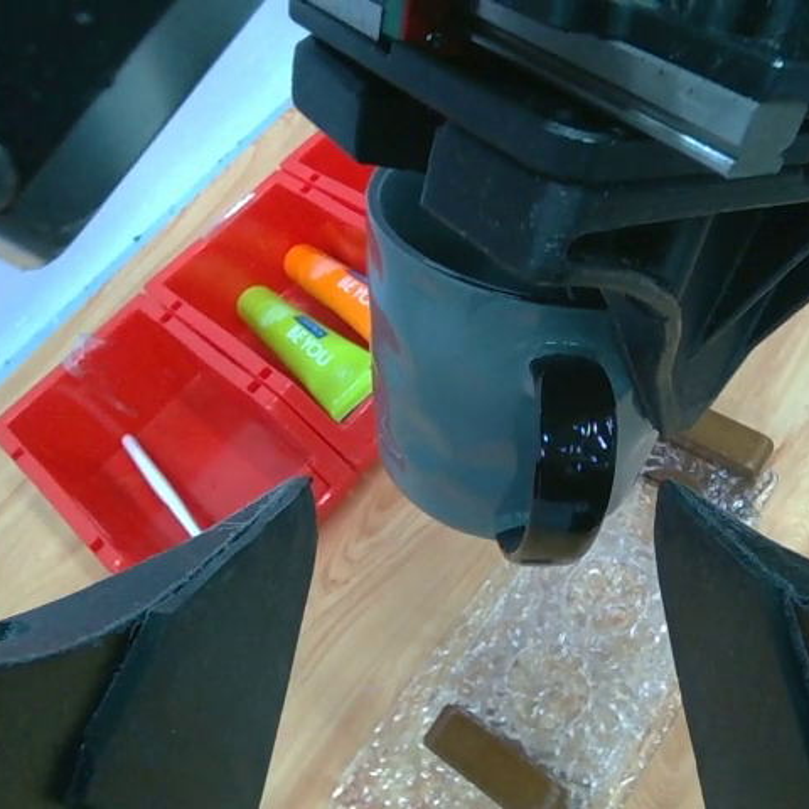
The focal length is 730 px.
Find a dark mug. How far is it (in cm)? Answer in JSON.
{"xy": [514, 428], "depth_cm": 16.8}
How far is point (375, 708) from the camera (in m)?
0.379
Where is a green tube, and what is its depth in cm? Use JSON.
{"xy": [331, 366], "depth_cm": 44.0}
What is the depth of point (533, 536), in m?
0.144
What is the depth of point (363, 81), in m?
0.098
